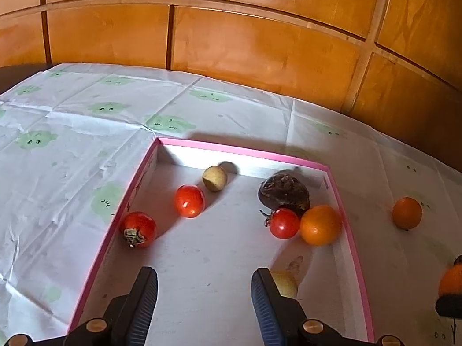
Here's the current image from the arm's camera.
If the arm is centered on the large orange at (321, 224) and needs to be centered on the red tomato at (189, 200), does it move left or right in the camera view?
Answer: left
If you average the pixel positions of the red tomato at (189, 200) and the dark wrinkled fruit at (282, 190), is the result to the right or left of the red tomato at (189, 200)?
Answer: right
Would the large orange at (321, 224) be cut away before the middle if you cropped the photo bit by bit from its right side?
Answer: yes
